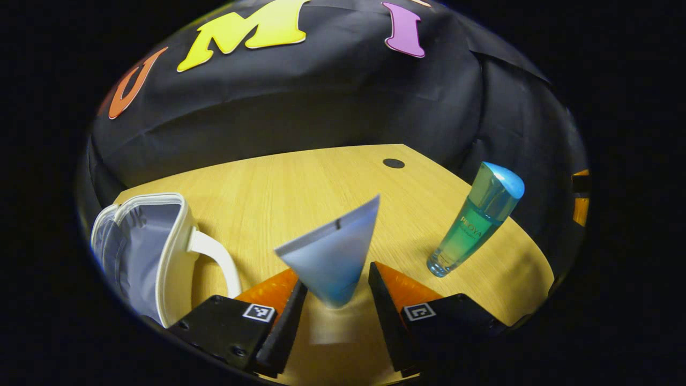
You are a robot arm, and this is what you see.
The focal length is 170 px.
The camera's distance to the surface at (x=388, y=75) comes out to 32 centimeters.
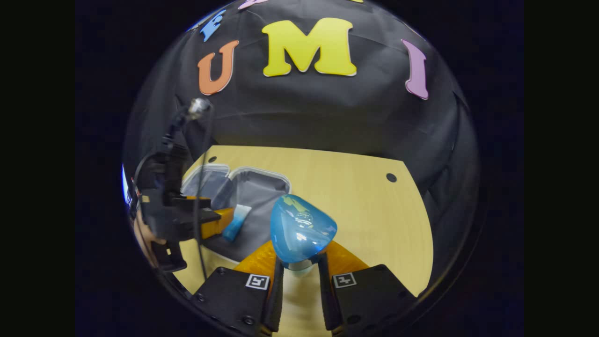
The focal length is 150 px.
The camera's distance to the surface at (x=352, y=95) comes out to 49 centimeters.
